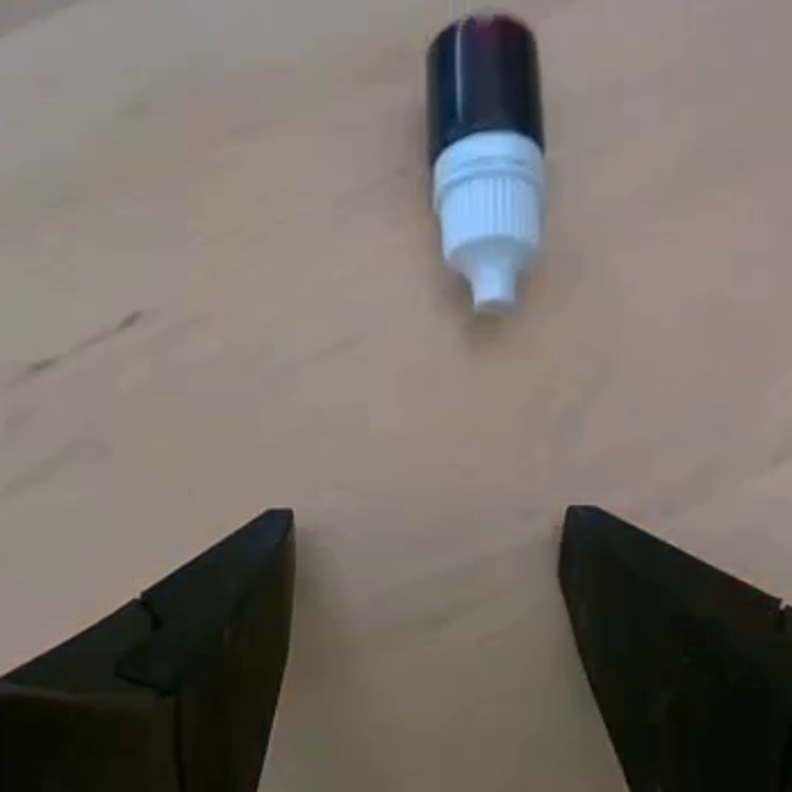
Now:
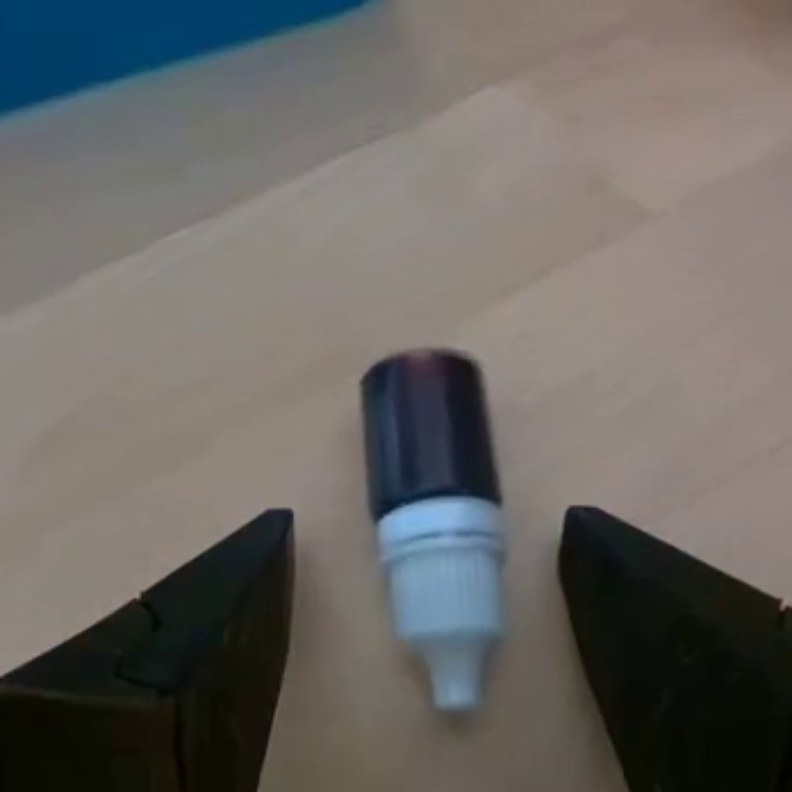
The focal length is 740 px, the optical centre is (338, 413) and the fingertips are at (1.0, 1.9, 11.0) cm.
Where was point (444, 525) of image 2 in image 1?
[493, 153]
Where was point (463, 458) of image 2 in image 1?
[513, 104]
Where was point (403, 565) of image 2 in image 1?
[454, 190]
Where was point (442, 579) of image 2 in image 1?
[489, 195]
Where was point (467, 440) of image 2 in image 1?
[518, 90]
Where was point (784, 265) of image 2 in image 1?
out of view
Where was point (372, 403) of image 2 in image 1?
[437, 65]
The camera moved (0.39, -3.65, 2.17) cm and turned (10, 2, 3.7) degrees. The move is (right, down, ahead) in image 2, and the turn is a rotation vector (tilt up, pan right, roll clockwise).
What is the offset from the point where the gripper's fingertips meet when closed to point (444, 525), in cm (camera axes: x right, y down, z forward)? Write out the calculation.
In image 1: (493, 153)
Lens distortion: small
With the camera's turn undone = (493, 153) rotated by (-10, -2, -3.7) degrees = (448, 284)
Parallax in y = 284 - 525 = -241 px
Pixels from centre = 284 - 413 = -129 px
Depth = (focal length * move down - pixels from centre * move ahead) / parallax = (740 * (-3.65) - (-129) * 2.17) / (-241) = (-2701 - (-279.93)) / (-241) = -2421.07 / (-241) = 10.0 cm
Right of the camera = (x - centre x) * depth / focal length = (444 - 338) * 10.0 / 740 = 1.4 cm
Down from the camera = (y - centre y) * depth / focal length = (525 - 413) * 10.0 / 740 = 1.5 cm
From the fingertips = (right, down, depth) - fingertips = (1.4, 1.5, 10.0) - (1.0, 1.9, 11.0) = (0.4, -0.4, -1.0) cm
Between the fingers? yes
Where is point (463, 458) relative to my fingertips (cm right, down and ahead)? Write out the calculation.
In image 1: (513, 104)
Lens distortion: small
With the camera's turn undone = (513, 104) rotated by (-10, -2, -3.7) degrees = (462, 239)
Parallax in y = 239 - 458 = -219 px
Pixels from centre = 239 - 413 = -174 px
Depth = (focal length * move down - pixels from centre * move ahead) / parallax = (740 * (-3.65) - (-174) * 2.17) / (-219) = (-2701 - (-377.58)) / (-219) = -2323.42 / (-219) = 10.6 cm
Right of the camera = (x - centre x) * depth / focal length = (463 - 338) * 10.6 / 740 = 1.8 cm
Down from the camera = (y - centre y) * depth / focal length = (458 - 413) * 10.6 / 740 = 0.6 cm
From the fingertips = (right, down, depth) - fingertips = (1.8, 0.6, 10.6) - (1.0, 1.9, 11.0) = (0.8, -1.3, -0.4) cm
Between the fingers? maybe
